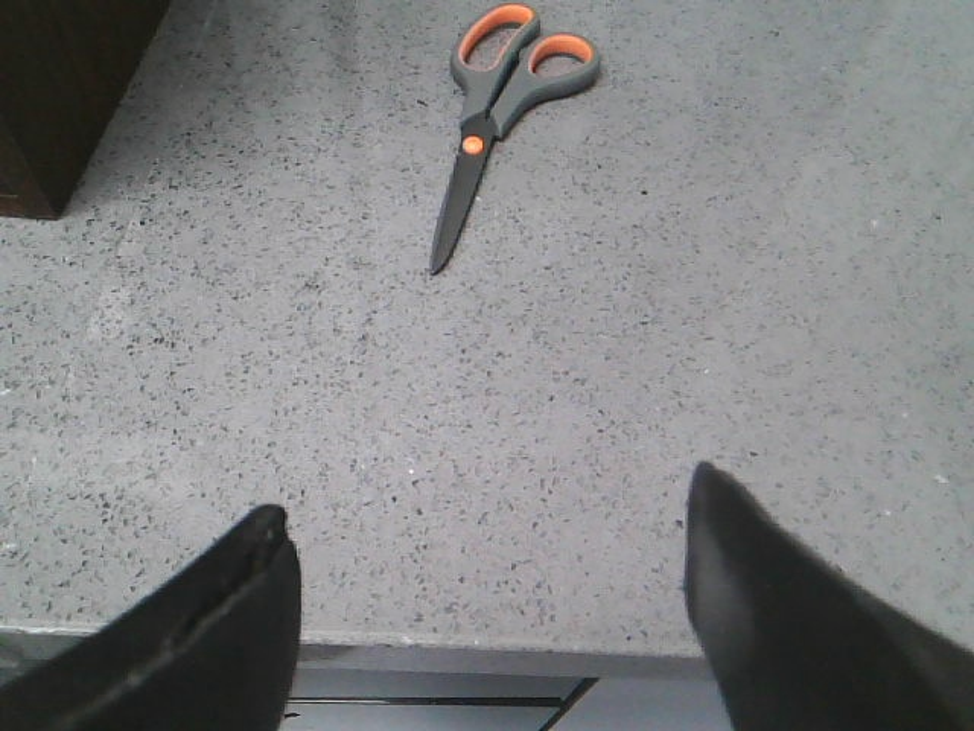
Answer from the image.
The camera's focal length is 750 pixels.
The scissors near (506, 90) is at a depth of 15.5 in.
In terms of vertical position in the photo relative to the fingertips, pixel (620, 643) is further down.
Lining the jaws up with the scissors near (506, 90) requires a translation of 0.3 in right and 2.3 in up.
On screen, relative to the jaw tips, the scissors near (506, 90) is higher.
